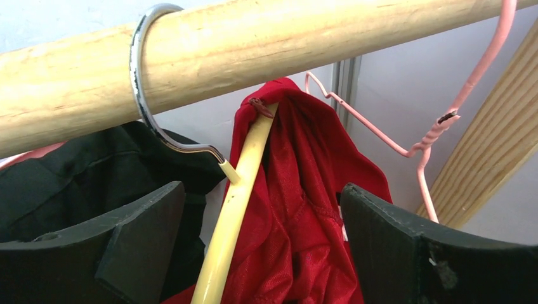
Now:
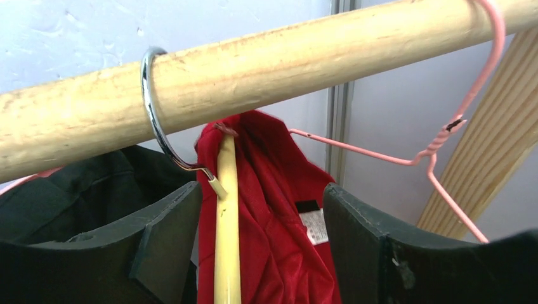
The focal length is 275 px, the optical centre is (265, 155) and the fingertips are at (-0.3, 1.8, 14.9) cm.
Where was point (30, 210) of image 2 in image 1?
[14, 196]
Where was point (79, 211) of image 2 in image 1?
[70, 198]
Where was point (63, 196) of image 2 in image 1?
[52, 180]
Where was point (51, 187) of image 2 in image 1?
[41, 169]
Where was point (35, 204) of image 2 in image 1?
[20, 190]
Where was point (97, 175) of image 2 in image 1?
[95, 156]
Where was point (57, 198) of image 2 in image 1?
[46, 183]
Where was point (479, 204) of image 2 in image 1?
[486, 192]
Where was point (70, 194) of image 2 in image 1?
[60, 178]
